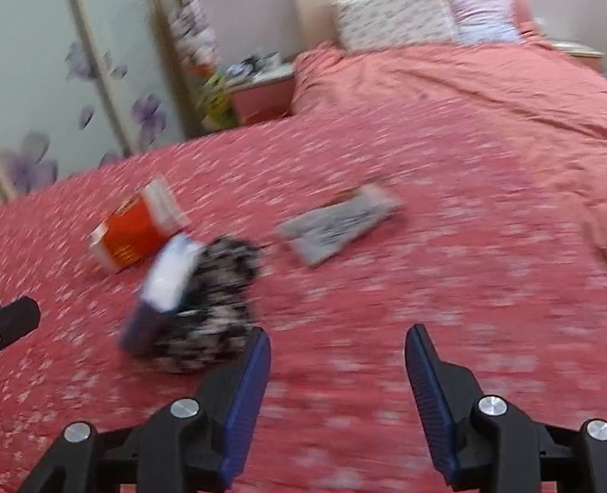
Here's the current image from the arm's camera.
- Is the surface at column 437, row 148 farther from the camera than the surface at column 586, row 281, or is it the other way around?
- The surface at column 437, row 148 is further.
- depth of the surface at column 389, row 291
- 22 centimeters or so.
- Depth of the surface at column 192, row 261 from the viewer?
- Somewhere near 20 centimeters.
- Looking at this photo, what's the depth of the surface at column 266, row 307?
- Approximately 24 centimeters.
